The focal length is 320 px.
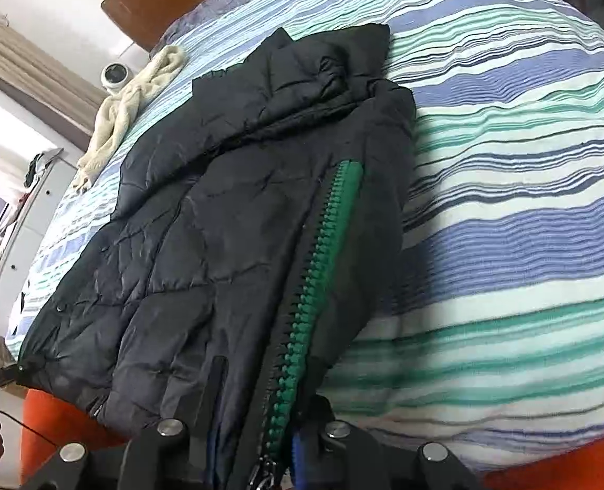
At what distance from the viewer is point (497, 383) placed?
5.95 inches

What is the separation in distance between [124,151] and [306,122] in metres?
0.64

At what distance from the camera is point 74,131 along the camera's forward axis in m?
1.92

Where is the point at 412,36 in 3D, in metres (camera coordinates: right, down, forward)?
(0.165, -0.293, 0.369)

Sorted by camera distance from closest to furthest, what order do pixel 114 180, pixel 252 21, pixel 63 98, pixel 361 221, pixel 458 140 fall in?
pixel 361 221
pixel 458 140
pixel 114 180
pixel 252 21
pixel 63 98

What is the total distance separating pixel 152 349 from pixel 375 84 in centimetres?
32.8

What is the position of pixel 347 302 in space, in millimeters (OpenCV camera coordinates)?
(20, 24, 134)

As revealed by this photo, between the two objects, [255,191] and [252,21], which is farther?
[252,21]

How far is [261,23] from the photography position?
2.531ft

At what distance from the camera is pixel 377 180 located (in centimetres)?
18.7

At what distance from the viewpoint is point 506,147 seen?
8.89 inches

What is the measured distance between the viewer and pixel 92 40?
167.5 centimetres

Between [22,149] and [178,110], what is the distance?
8.311ft

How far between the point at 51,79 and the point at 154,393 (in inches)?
105.06

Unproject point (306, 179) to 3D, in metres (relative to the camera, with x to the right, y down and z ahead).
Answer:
(0.005, -0.057, 0.277)

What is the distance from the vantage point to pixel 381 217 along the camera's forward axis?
170 millimetres

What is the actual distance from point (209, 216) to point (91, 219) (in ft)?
1.63

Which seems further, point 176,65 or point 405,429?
point 176,65

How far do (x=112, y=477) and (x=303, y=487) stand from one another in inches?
1.89

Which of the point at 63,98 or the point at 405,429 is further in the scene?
the point at 63,98

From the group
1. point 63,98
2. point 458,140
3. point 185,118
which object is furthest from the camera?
point 63,98

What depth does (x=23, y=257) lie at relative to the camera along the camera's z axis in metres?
1.51

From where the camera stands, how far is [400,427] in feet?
0.55
